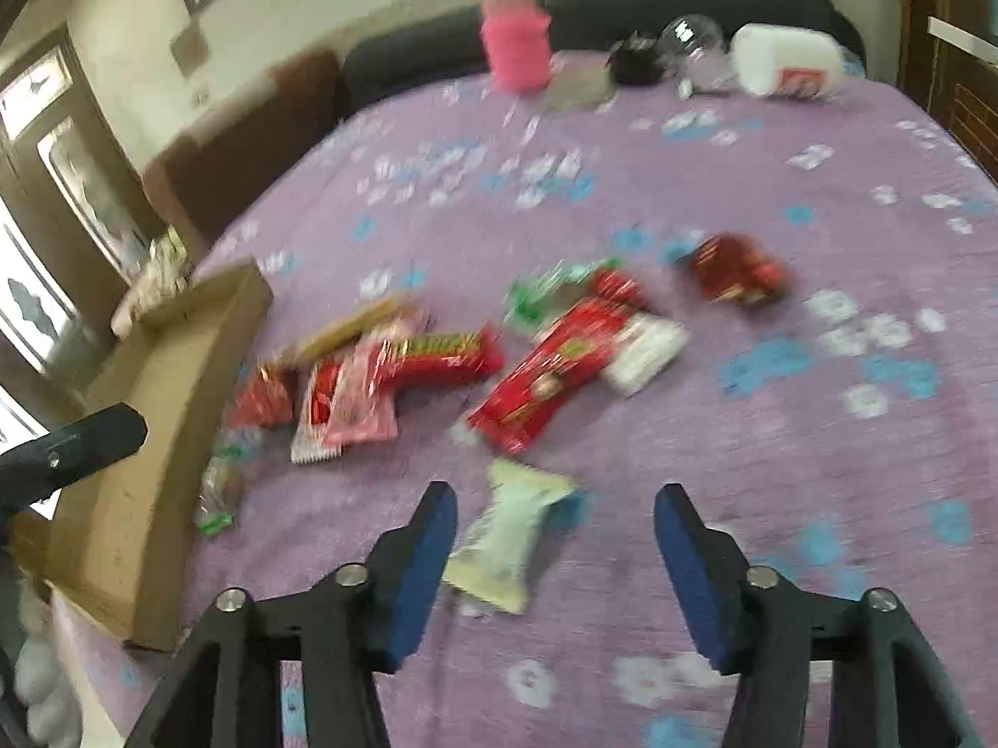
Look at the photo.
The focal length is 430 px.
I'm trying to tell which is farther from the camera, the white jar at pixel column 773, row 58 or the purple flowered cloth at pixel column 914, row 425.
the white jar

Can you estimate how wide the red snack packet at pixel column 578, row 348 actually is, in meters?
0.026m

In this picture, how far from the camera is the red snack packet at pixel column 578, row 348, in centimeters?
19.2cm

